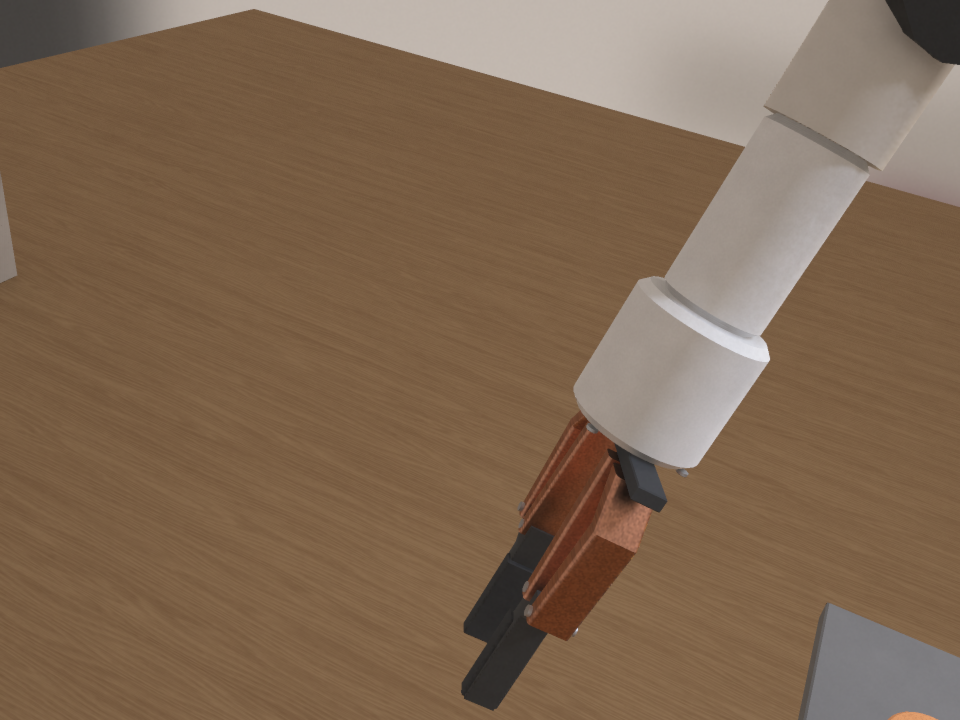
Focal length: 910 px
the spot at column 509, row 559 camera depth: 40 cm
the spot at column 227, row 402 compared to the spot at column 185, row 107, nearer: The spot at column 227, row 402
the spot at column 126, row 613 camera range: 190 cm
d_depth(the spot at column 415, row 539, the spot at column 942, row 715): 137 cm
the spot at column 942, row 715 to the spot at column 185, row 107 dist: 427 cm
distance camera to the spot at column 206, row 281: 306 cm
